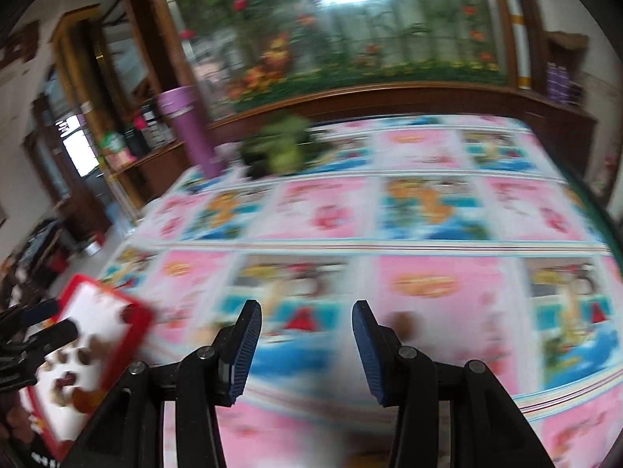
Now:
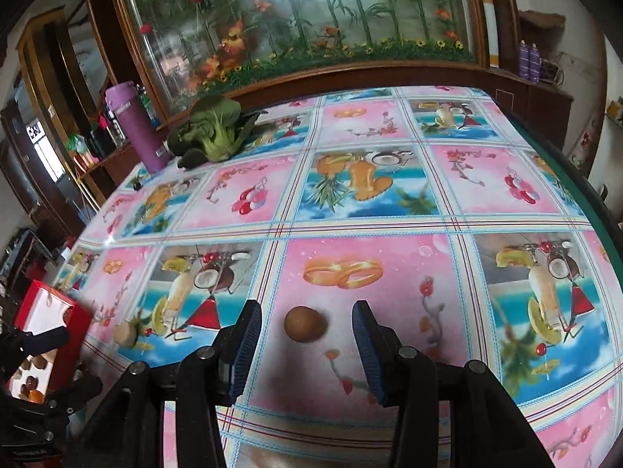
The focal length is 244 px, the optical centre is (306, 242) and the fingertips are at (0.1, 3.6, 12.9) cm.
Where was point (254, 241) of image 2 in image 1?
[343, 256]
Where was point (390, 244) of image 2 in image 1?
[457, 263]
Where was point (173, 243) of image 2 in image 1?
[251, 251]
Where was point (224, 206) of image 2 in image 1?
[304, 220]
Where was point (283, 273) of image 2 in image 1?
[373, 285]
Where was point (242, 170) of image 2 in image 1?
[314, 187]
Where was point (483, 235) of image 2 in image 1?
[526, 258]
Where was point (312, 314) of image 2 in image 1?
[401, 320]
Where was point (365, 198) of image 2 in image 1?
[433, 222]
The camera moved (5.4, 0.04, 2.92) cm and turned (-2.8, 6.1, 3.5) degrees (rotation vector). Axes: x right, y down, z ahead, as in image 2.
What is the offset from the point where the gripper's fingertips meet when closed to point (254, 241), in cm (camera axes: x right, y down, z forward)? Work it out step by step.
Same point in image 1: (343, 256)
Lens distortion: small
With the camera's turn undone = (343, 256) rotated by (2.8, -6.1, -3.5) degrees = (317, 243)
Shift in x = 317 - 254 = 63 px
Pixels from centre = 317 - 306 = 11 px
Depth = (focal length * move right - pixels from centre * move ahead) / shift = (244 * 5.4 - 11 * 2.92) / 63 = (1317.6 - 32.12) / 63 = 1285.48 / 63 = 20.4 cm
Right of the camera = (x - centre x) * depth / focal length = (254 - 306) * 20.4 / 244 = -4.3 cm
Down from the camera = (y - centre y) * depth / focal length = (241 - 242) * 20.4 / 244 = -0.1 cm
Offset = (right, down, depth) - fingertips = (-4.3, -0.1, 20.4) - (0.1, 3.6, 12.9) = (-4.4, -3.7, 7.5) cm
Would the fingertips close on that exact spot? no
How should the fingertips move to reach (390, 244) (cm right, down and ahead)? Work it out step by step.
Same point in image 1: (457, 263)
Lens distortion: too large to triangulate
Estimated depth: about 16.9 cm
Right of the camera: about 6.1 cm
Down from the camera: about 0.1 cm
Offset = (right, down, depth) - fingertips = (6.1, 0.1, 16.9) - (0.1, 3.6, 12.9) = (6.0, -3.5, 4.0) cm
Would the fingertips close on that exact spot? no
